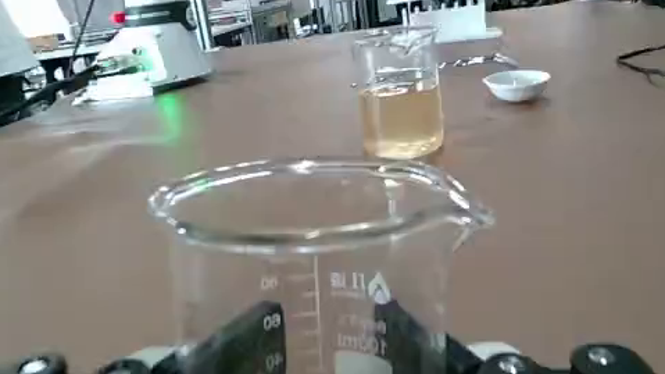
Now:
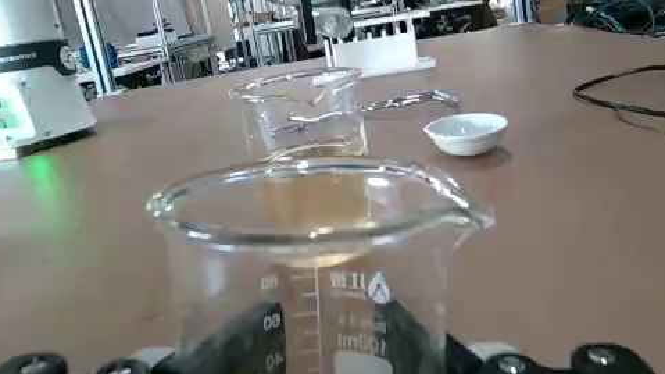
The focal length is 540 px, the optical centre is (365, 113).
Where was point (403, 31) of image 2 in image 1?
[474, 3]
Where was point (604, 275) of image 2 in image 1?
[595, 170]
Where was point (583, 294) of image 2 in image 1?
[577, 178]
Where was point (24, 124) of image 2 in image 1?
[158, 68]
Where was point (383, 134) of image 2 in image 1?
[449, 87]
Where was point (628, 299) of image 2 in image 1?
[605, 181]
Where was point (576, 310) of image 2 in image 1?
[570, 185]
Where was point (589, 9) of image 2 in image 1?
out of view
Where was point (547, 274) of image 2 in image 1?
[557, 169]
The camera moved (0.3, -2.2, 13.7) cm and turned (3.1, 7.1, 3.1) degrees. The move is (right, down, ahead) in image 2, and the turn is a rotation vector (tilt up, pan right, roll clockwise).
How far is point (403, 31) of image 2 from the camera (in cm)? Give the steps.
Same point in image 1: (474, 3)
Lens distortion: small
With the camera's turn undone = (474, 3) rotated by (-3.1, -7.1, -3.1) degrees = (400, 31)
Shift in x = 400 - 403 = -3 px, too small to triangulate
Estimated depth ~ 99.4 cm
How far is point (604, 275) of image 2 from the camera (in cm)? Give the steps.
Same point in image 1: (595, 170)
Lens distortion: small
With the camera's turn undone = (595, 170) rotated by (-3.1, -7.1, -3.1) degrees = (524, 186)
Shift in y = 186 - 275 = -89 px
Pixels from centre = 186 - 113 = 73 px
Depth = (focal length * move down - pixels from centre * move ahead) / shift = (540 * (-2.2) - 73 * 13.7) / (-89) = (-1188 - 1000.1) / (-89) = -2188.1 / (-89) = 24.6 cm
